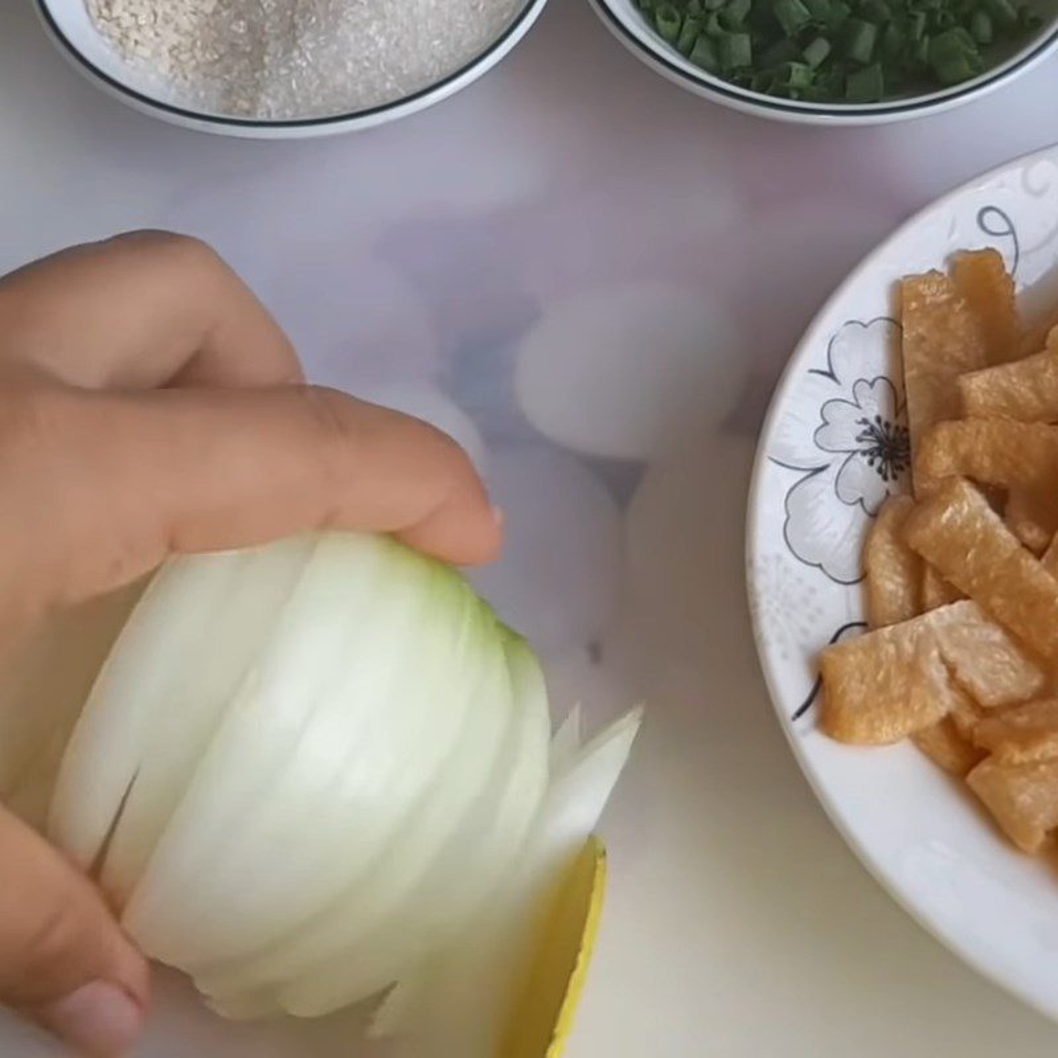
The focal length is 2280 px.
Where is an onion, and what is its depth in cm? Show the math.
Location: (331, 783)
Edge pixels: (101, 672), (549, 890)
Size in pixels = sqrt((549 - 101)**2 + (890 - 672)**2) = 498 px
Physical size ~ 7.5 cm
Depth = focal length * physical size / size in pixels = 2280 * 7.5 / 498 = 34.3 cm
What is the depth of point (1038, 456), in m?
0.408
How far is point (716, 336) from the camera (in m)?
0.451
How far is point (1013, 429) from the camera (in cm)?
40.6
